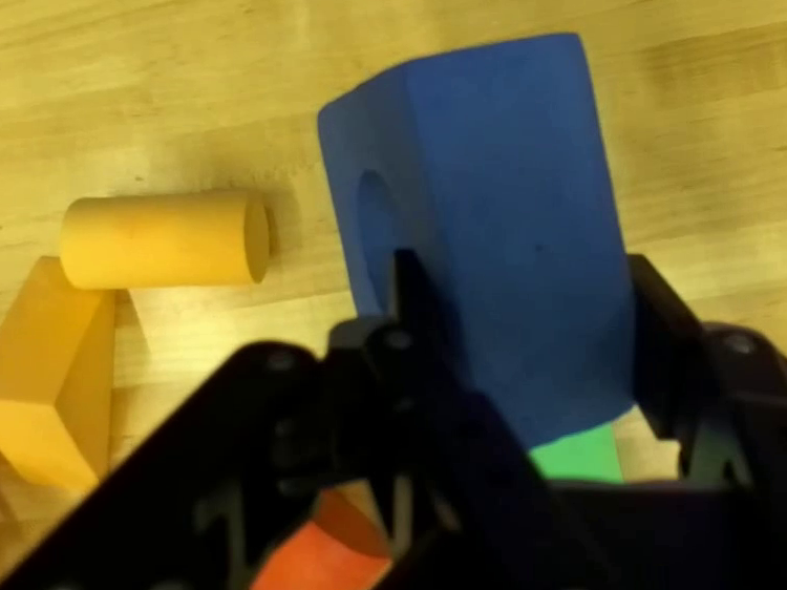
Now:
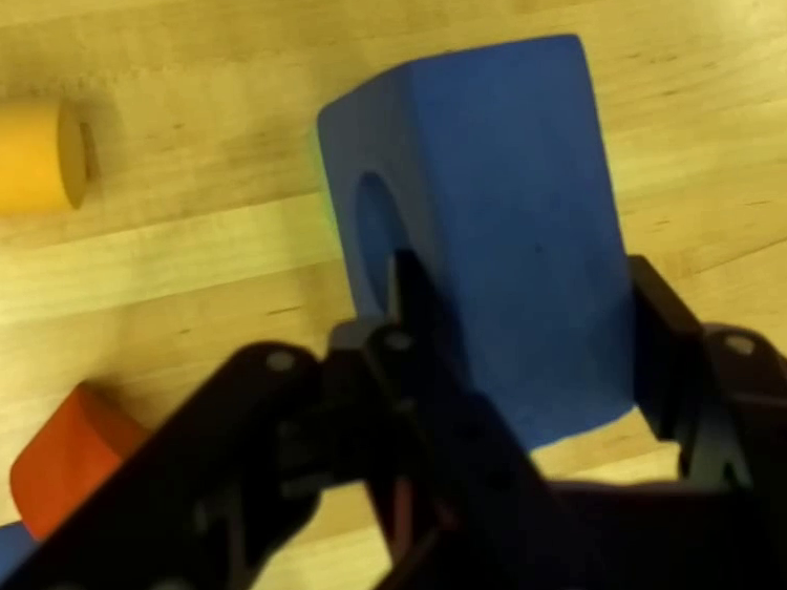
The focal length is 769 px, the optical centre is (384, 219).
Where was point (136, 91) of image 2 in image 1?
[311, 182]
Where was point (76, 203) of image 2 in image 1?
[257, 274]
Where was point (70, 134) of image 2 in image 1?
[255, 222]
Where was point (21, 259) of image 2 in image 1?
[217, 318]
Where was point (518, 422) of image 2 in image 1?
on the gripper
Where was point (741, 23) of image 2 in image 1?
out of view
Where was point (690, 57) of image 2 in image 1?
out of view
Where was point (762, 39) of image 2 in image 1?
out of view
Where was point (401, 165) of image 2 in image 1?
moved
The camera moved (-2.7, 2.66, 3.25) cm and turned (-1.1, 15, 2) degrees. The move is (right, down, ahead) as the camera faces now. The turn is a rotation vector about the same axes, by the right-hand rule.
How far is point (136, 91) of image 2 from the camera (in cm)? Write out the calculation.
Same point in image 1: (311, 182)
Lens distortion: small
Corrected for the turn = (311, 182) rotated by (1.1, -15, -2) degrees = (96, 171)
Shift in y = 171 - 91 = 80 px
Pixels from centre = 171 - 219 = -48 px
Depth = (focal length * move down - pixels from centre * move ahead) / shift = (769 * 2.66 - (-48) * 3.25) / 80 = (2045.54 - (-156)) / 80 = 2201.54 / 80 = 27.5 cm
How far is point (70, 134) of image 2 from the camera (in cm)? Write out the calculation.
Same point in image 1: (255, 222)
Lens distortion: small
Corrected for the turn = (255, 222) rotated by (1.1, -15, -2) degrees = (33, 215)
Shift in y = 215 - 134 = 81 px
Pixels from centre = 215 - 219 = -4 px
Depth = (focal length * move down - pixels from centre * move ahead) / shift = (769 * 2.66 - (-4) * 3.25) / 81 = (2045.54 - (-13)) / 81 = 2058.54 / 81 = 25.4 cm
